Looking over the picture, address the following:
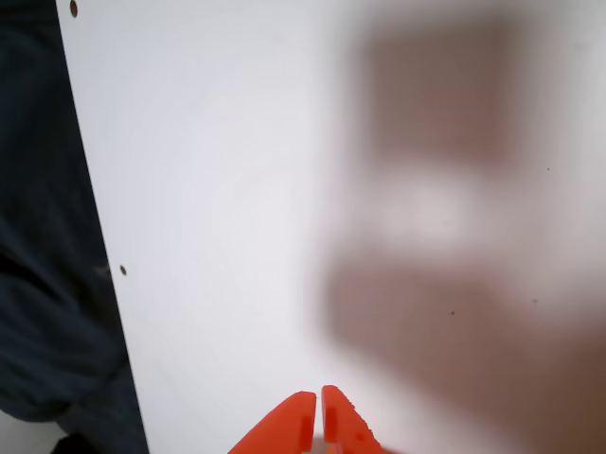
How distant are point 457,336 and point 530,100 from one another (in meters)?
0.072

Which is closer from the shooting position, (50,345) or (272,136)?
(272,136)

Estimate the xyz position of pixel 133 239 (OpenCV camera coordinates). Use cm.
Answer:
(-10.1, 0.5, 20.0)

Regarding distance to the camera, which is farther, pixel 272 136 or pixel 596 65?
pixel 272 136

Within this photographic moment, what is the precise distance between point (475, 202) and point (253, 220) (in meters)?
0.084

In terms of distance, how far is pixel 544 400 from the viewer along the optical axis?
100 millimetres

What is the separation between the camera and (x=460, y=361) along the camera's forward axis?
11.1 centimetres

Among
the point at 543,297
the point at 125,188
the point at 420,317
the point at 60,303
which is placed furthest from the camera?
the point at 60,303

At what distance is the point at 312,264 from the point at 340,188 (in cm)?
3.4

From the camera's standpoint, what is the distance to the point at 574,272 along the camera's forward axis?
3.36 inches

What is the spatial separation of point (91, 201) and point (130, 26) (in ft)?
0.696

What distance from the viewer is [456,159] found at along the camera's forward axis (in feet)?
0.299

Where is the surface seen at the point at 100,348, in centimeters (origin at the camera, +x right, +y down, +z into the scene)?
(-24.4, 14.3, 40.2)

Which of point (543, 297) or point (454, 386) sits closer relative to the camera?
point (543, 297)

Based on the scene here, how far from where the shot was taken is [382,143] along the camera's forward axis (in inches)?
3.95

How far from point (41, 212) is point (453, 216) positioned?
0.351m

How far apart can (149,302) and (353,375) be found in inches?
5.69

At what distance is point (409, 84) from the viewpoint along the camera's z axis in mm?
91

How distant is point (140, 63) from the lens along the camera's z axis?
145mm

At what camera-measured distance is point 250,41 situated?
112 mm

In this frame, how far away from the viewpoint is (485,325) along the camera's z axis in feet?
0.337

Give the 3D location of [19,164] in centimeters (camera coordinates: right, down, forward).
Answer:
(-24.0, -5.8, 27.8)

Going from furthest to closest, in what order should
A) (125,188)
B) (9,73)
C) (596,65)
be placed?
(9,73)
(125,188)
(596,65)
